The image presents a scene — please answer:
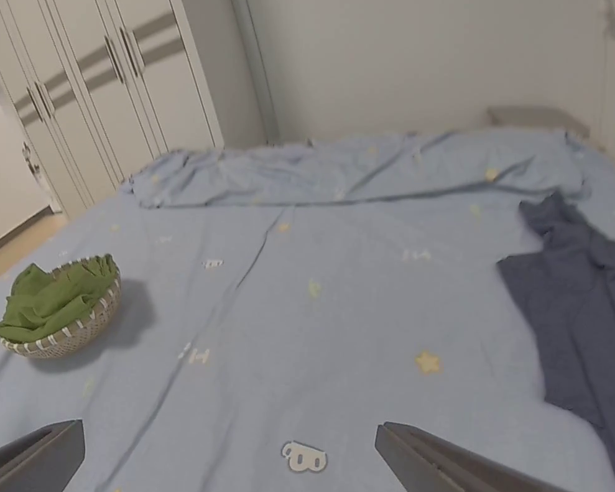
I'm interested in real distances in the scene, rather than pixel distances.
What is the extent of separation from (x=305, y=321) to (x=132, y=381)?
0.284 metres

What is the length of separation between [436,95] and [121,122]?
1.637m

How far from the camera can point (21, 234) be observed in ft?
8.824

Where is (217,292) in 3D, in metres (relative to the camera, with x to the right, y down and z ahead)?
(-0.166, 0.085, 0.580)

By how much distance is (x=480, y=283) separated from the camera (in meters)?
0.521

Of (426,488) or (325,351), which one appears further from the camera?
(325,351)

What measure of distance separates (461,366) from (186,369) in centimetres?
38.1

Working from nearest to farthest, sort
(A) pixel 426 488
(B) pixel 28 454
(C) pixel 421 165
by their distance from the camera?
(B) pixel 28 454, (A) pixel 426 488, (C) pixel 421 165

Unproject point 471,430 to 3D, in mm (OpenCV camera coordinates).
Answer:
(193, 196, 321)

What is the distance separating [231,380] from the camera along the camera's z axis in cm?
40.8

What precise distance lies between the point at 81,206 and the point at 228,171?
5.310ft

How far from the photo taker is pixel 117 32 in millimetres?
1194

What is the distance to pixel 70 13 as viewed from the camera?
1.144m

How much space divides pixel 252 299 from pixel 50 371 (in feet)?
1.302

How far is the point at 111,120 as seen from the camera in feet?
4.868

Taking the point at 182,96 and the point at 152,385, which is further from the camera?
the point at 182,96

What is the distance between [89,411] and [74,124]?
186.7 cm

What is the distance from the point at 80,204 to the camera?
191.8 centimetres

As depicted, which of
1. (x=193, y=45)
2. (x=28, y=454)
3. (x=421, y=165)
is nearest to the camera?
(x=28, y=454)

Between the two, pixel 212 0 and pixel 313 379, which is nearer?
pixel 313 379

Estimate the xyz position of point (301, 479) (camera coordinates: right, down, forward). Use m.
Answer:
(0.005, 0.242, 0.291)

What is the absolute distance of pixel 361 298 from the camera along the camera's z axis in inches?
20.75

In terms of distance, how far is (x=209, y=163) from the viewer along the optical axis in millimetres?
1149
